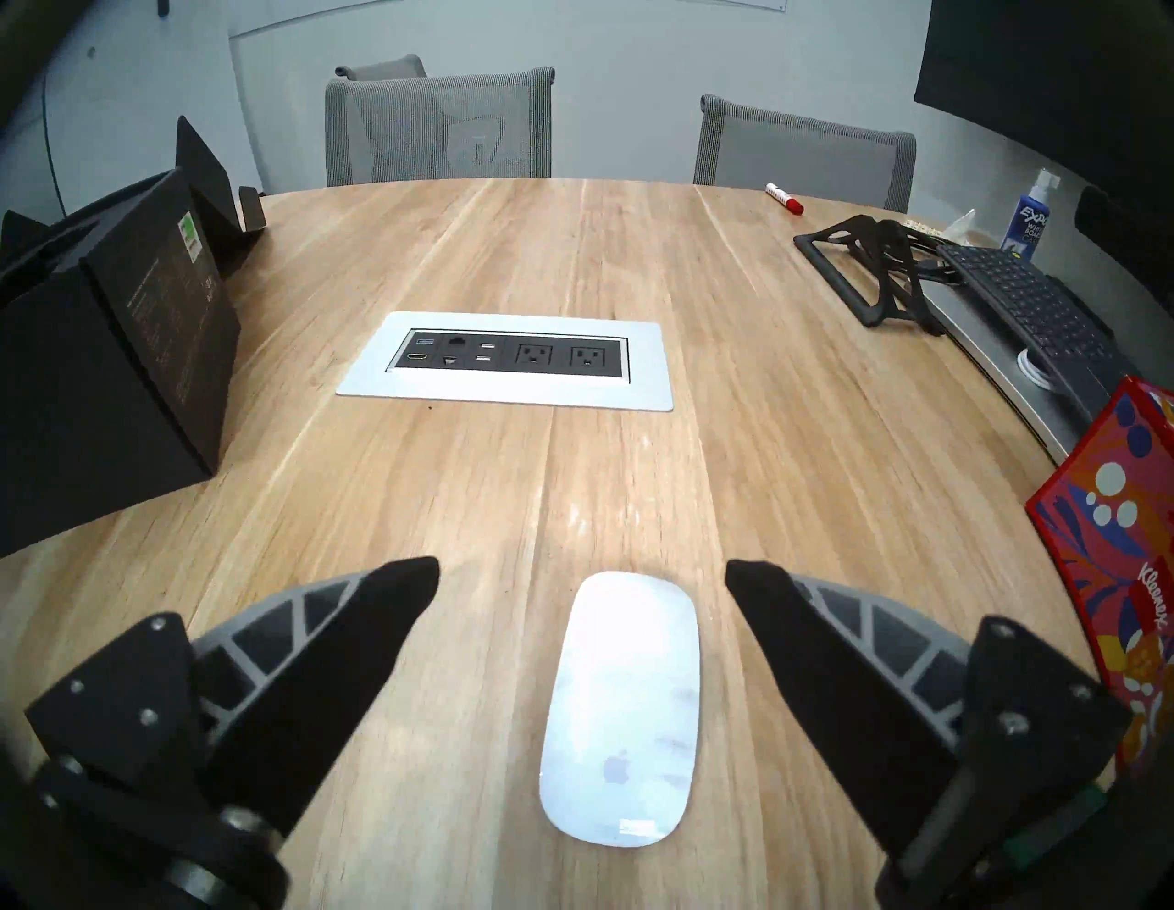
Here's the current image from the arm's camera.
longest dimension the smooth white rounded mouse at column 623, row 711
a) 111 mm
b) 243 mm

a

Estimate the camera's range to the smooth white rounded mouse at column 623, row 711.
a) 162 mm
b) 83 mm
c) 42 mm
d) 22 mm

a

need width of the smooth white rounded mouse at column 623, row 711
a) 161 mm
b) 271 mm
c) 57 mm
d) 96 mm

c

